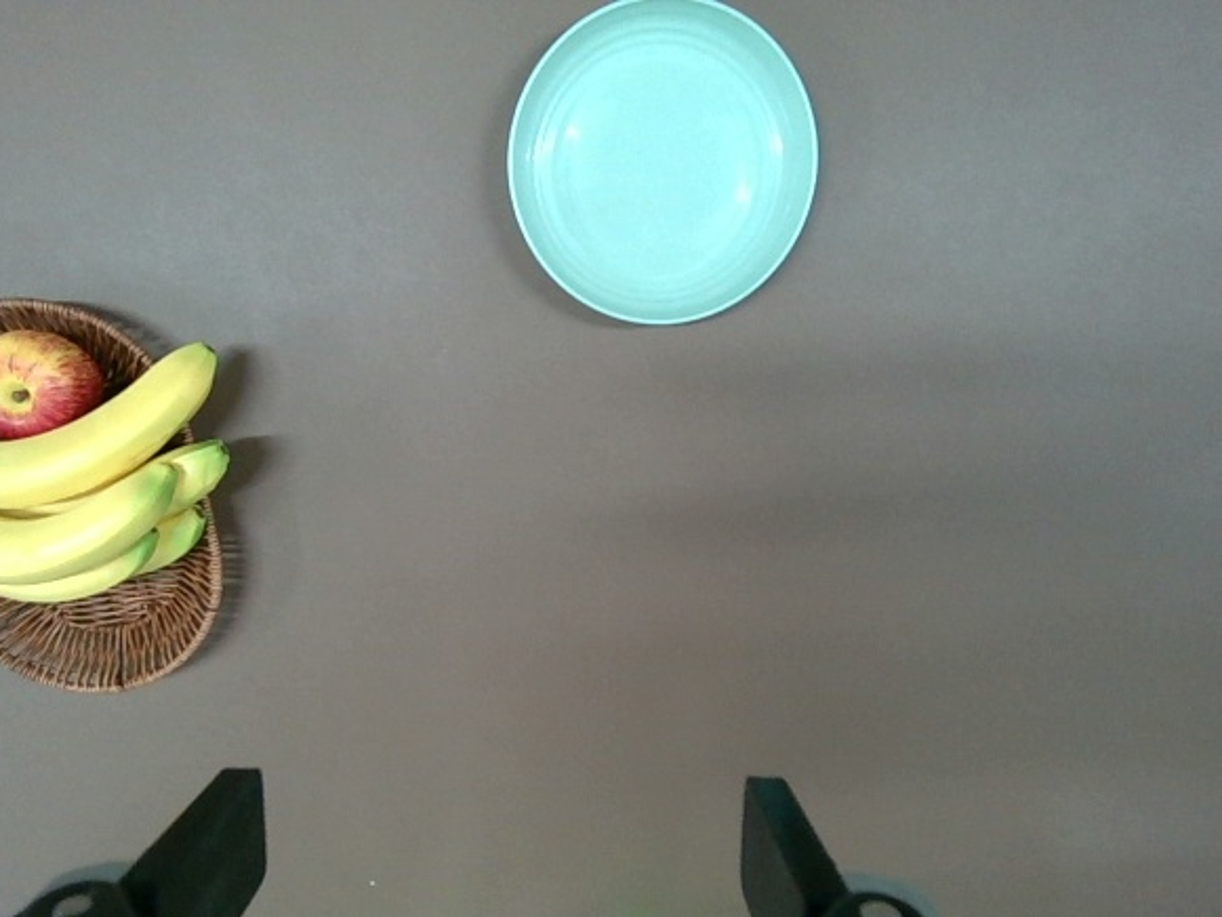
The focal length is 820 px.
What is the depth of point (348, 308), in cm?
56.0
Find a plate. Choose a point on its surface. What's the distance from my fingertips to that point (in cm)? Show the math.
Where the fingertips would meet: pixel (504, 821), depth ≈ 16.4 cm
Plate: pixel (663, 148), depth ≈ 53.5 cm
Forward = object depth - fingertip depth = 53.5 - 16.4 = 37.1 cm
Right of the fingertips ≈ 8.2 cm
Down from the fingertips ≈ -30.3 cm
Distance = √(forward² + right² + down²) = √(37.1² + 8.2² + (-30.3)²) = 48.6 cm
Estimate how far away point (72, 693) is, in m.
0.627
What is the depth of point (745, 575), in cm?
61.8
